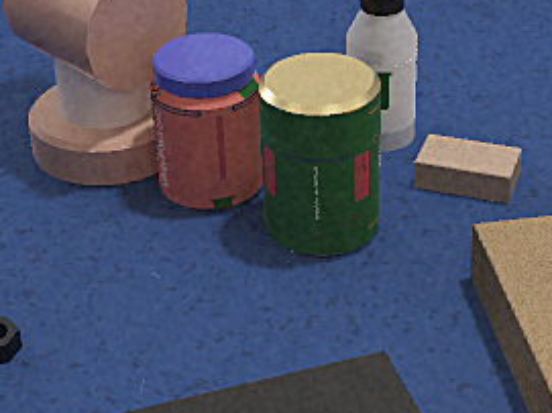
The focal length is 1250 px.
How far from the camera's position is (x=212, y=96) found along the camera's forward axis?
77.7cm

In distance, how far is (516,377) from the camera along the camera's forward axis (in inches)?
26.93

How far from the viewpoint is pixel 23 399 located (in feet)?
2.258

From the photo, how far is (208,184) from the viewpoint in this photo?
0.810 metres

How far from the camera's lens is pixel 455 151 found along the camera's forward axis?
839mm

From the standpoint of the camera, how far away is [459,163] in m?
0.827

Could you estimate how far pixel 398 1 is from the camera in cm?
83.0

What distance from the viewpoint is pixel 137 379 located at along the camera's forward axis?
69.8 centimetres

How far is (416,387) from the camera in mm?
686

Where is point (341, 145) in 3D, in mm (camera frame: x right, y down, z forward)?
(38, -36, 734)
